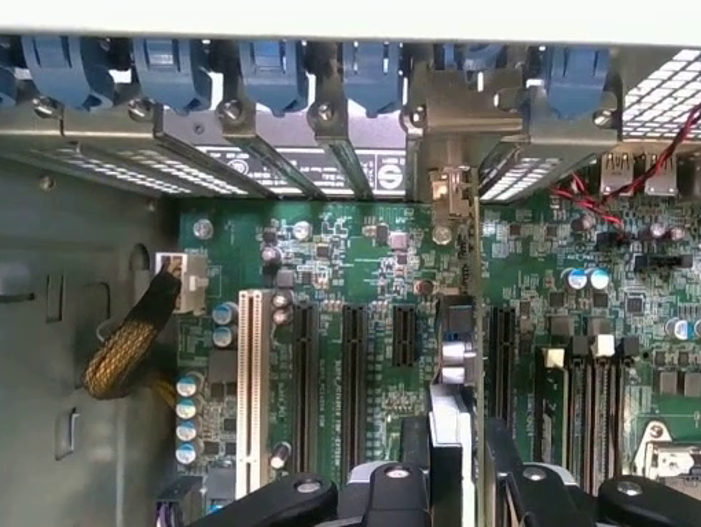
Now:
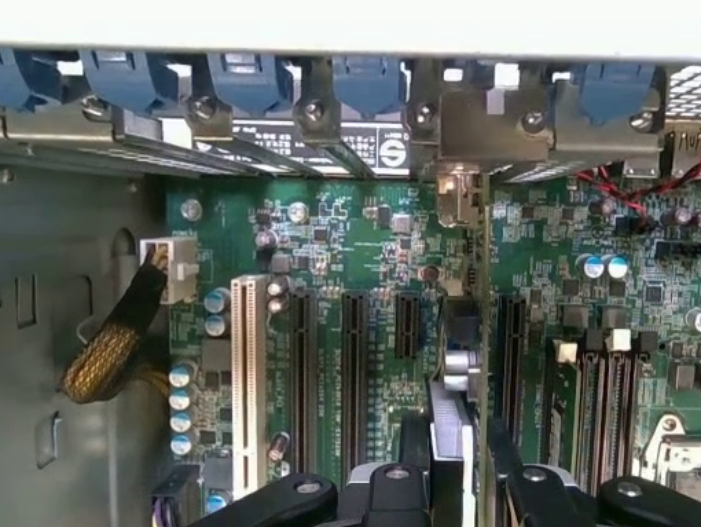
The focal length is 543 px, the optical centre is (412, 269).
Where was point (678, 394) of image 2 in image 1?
[662, 400]
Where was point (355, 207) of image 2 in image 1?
[355, 225]
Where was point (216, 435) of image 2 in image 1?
[220, 446]
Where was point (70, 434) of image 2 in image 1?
[84, 433]
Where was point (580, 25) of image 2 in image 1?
[538, 17]
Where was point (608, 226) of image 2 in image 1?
[589, 242]
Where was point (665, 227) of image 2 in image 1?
[643, 242]
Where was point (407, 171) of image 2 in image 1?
[403, 192]
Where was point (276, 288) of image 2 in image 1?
[281, 300]
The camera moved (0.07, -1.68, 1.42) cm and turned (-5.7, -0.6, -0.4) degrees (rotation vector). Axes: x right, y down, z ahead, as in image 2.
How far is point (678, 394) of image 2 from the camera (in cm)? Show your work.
In image 1: (662, 400)
Lens distortion: small
Without the rotation = (662, 400) rotated by (5.7, 0.6, 0.4) degrees = (663, 346)
Disparity in y = 346 − 394 = -48 px
Pixels from centre = 346 − 269 = 77 px
Depth = (focal length × move down − pixels from centre × move ahead) ÷ disparity = (543 × (-1.68) − 77 × 1.42) ÷ (-48) = (-912.24 − 109.34) ÷ (-48) = -1021.58 ÷ (-48) = 21.3 cm
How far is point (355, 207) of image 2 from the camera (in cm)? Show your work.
In image 1: (355, 225)
Lens distortion: small
Without the rotation = (355, 225) rotated by (5.7, 0.6, 0.4) degrees = (361, 170)
Disparity in y = 170 − 207 = -37 px
Pixels from centre = 170 − 269 = -99 px
Depth = (focal length × move down − pixels from centre × move ahead) ÷ disparity = (543 × (-1.68) − (-99) × 1.42) ÷ (-37) = (-912.24 − (-140.58)) ÷ (-37) = -771.66 ÷ (-37) = 20.9 cm
